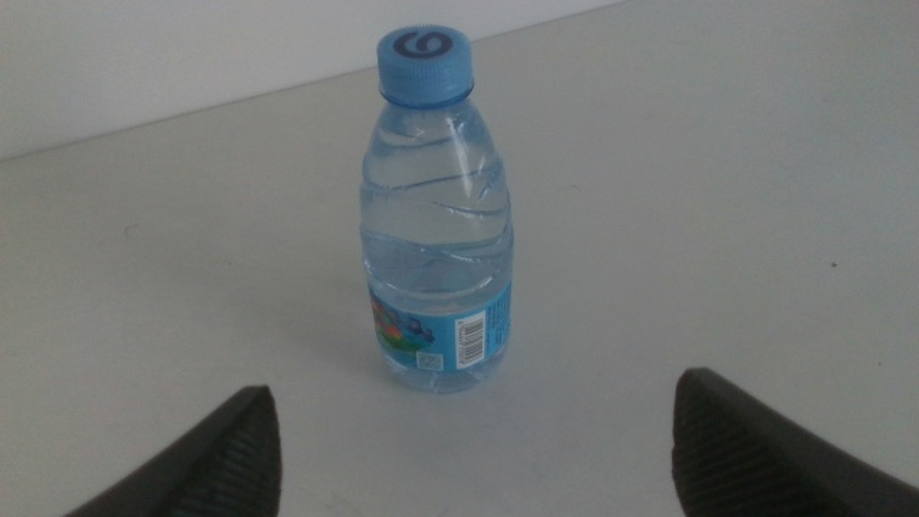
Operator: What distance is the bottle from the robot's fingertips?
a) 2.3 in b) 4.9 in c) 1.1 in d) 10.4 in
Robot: b
